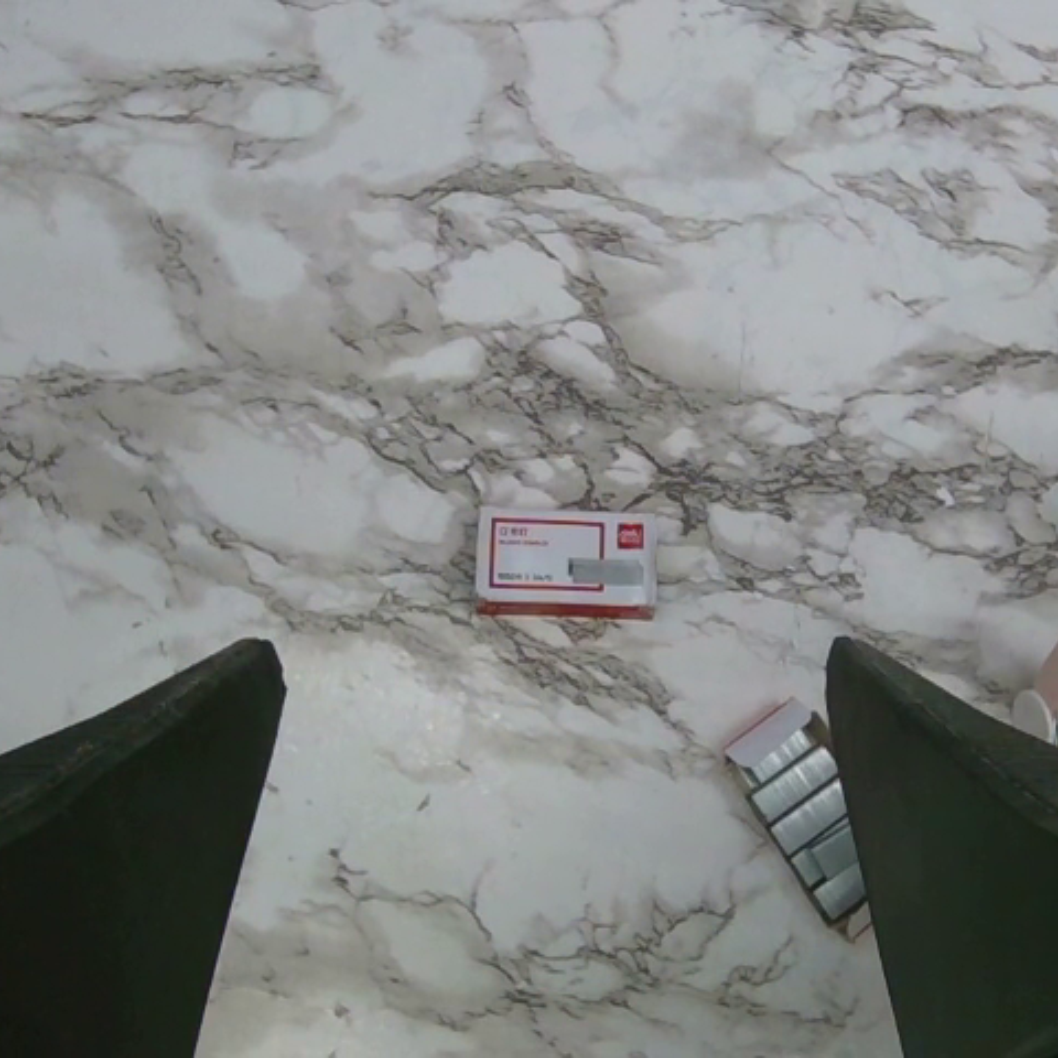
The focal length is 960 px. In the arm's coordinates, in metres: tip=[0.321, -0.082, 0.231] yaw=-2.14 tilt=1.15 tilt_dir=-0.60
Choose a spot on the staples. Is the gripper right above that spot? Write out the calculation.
Staples: pixel (807, 785)
Where the gripper would land: (522, 747)
Error right in the image ≈ 0.106 m
Error up in the image ≈ -0.014 m
Image right, in the arm's axes = (cos(yaw), sin(yaw)) = (cos(-2.14), sin(-2.14)) = (-0.539, -0.842)
Image up, in the arm's axes = (-sin(yaw), cos(yaw)) = (0.842, -0.539)
Move = error right · image right + error up · image up = 0.106 · (-0.539, -0.842) + (-0.014) · (0.842, -0.539) = (-0.069, -0.082) m
New position = tip + move = (0.321, -0.082) + (-0.069, -0.082) = (0.252, -0.164) m
Length of the move = √((-0.069)² + (-0.082)²) = 0.107 m
Lined up (within 0.02 m)? 0.107 ≥ 0.02, so no
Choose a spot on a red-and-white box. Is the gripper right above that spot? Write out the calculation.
Red-and-white box: pixel (563, 563)
Where the gripper would land: (522, 747)
Error right in the image ≈ 0.013 m
Error up in the image ≈ 0.067 m
Image right, in the arm's axes = (cos(yaw), sin(yaw)) = (cos(-2.14), sin(-2.14)) = (-0.539, -0.842)
Image up, in the arm's axes = (-sin(yaw), cos(yaw)) = (0.842, -0.539)
Move = error right · image right + error up · image up = 0.013 · (-0.539, -0.842) + 0.067 · (0.842, -0.539) = (0.049, -0.047) m
New position = tip + move = (0.321, -0.082) + (0.049, -0.047) = (0.370, -0.129) m
Length of the move = √(0.049² + (-0.047)²) = 0.068 m
Lined up (within 0.02 m)? 0.068 ≥ 0.02, so no
